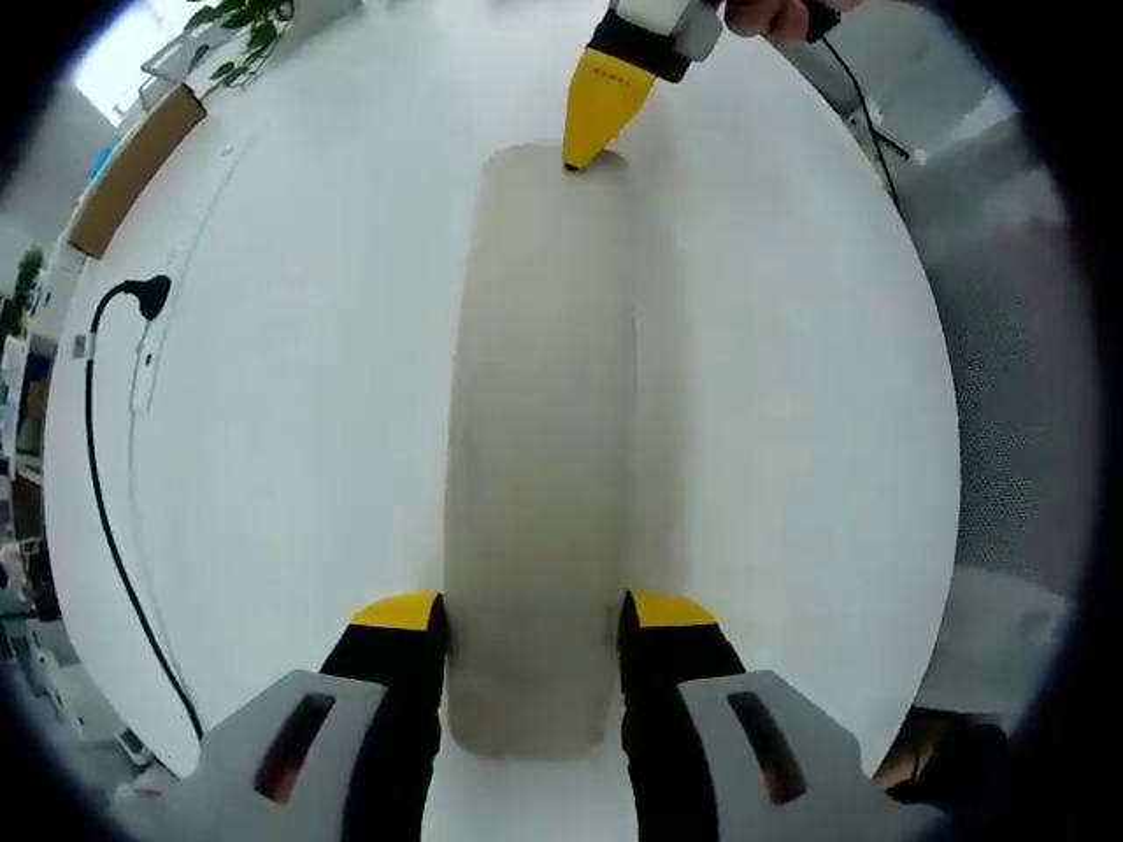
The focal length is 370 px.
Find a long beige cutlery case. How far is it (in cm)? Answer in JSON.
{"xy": [539, 439], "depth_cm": 10.6}
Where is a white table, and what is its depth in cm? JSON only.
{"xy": [314, 439], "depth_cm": 14.3}
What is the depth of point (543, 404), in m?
0.107
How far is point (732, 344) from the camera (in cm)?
14.7
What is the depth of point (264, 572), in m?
0.133
